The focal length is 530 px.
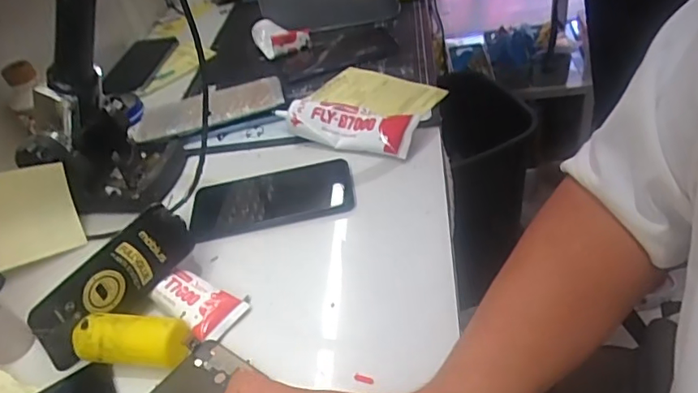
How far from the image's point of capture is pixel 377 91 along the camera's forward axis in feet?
2.155

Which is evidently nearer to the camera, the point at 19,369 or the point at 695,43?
the point at 695,43

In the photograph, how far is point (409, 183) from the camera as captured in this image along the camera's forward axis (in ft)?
1.789

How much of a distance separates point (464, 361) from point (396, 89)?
1.346ft

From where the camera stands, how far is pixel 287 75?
726 millimetres

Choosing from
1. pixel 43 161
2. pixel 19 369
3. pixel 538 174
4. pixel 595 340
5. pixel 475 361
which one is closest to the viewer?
pixel 475 361

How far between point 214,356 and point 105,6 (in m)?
0.754

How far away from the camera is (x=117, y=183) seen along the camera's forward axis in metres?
0.602

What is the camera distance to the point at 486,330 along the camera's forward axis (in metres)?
0.320

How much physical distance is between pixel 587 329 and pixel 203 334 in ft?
0.912

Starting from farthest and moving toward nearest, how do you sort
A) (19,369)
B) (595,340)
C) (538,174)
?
(538,174) > (19,369) > (595,340)

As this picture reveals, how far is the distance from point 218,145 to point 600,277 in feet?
1.468

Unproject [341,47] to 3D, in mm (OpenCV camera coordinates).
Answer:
(-12, -233, 827)

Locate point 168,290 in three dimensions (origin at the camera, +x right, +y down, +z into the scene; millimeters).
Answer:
(-148, 77, 440)

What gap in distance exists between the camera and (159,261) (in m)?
0.457

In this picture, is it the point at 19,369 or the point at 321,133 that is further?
the point at 321,133

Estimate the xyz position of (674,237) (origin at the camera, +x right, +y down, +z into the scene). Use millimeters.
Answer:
(220, 28, 348)

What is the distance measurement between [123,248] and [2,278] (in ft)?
0.493

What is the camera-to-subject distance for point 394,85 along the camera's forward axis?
0.652 m

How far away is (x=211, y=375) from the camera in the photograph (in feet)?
1.260

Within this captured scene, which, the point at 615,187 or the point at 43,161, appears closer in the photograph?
the point at 615,187

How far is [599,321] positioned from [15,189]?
1.681ft

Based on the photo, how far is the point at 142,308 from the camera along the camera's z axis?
445 millimetres
